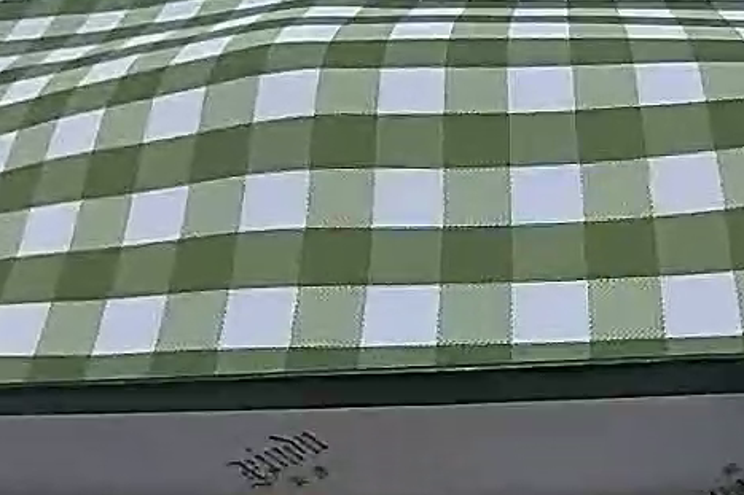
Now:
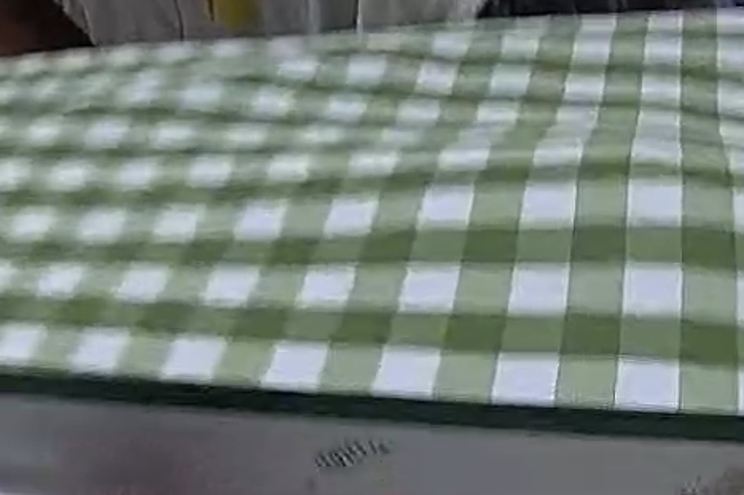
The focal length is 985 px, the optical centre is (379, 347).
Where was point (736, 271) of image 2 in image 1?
[374, 166]
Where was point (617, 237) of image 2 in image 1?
[241, 144]
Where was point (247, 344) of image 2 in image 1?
out of view
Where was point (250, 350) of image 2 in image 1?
out of view
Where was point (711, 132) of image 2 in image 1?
out of view
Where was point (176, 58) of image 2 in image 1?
out of view
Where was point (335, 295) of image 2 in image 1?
out of view
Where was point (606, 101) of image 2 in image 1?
out of view
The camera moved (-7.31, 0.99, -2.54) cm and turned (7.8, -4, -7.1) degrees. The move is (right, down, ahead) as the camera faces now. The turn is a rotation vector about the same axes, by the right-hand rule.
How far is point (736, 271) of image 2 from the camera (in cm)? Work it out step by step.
In image 1: (374, 166)
Lens distortion: too large to triangulate
Estimated depth ≈ 23.6 cm
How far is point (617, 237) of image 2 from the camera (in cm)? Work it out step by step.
In image 1: (241, 144)
Lens distortion: small
Without the rotation = (241, 144) rotated by (-7.8, 4, 7.1) degrees = (330, 271)
Parallax in x = 330 - 617 = -287 px
Pixels from centre = 330 - 379 = -49 px
Depth = (focal length * move right - pixels from centre * move ahead) / parallax = (985 * (-7.31) - (-49) * (-2.54)) / (-287) = (-7200.35 - 124.46) / (-287) = -7324.81 / (-287) = 25.5 cm
